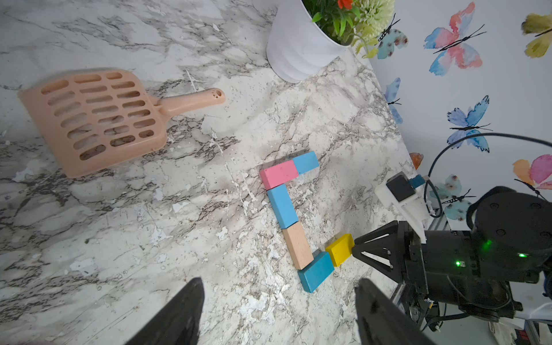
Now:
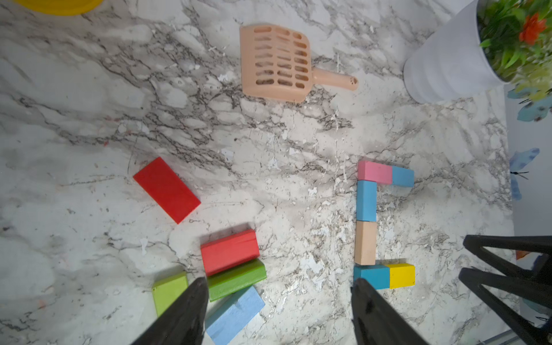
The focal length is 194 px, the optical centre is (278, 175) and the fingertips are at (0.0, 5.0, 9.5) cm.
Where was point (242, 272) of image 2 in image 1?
out of view
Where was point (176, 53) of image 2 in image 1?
out of view
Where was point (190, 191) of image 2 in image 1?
out of view
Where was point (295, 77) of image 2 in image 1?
[134, 128]
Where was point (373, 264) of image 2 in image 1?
[312, 259]
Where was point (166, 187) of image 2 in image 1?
out of view
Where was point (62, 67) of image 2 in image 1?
out of view
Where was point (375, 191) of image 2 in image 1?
[286, 191]
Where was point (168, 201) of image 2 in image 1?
out of view
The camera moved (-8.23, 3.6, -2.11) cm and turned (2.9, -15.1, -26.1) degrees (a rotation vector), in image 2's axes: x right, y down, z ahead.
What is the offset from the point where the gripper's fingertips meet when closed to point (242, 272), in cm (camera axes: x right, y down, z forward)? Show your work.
Match in image 1: out of view, so can't triangulate
Depth ≈ 20.7 cm
Right of the camera ≈ -3.9 cm
Down from the camera ≈ 9.7 cm
Offset = (right, down, depth) − fingertips = (-3.9, 9.7, 20.7) − (0.0, 5.0, 9.5) = (-3.9, 4.7, 11.2) cm
Is that point where the fingertips would close? no
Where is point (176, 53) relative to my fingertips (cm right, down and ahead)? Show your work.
Match in image 1: out of view, so can't triangulate
Depth ≈ 22.3 cm
Right of the camera ≈ -11.7 cm
Down from the camera ≈ -13.2 cm
Offset = (right, down, depth) − fingertips = (-11.7, -13.2, 22.3) − (0.0, 5.0, 9.5) = (-11.7, -18.2, 12.8) cm
Is that point where the fingertips would close? no
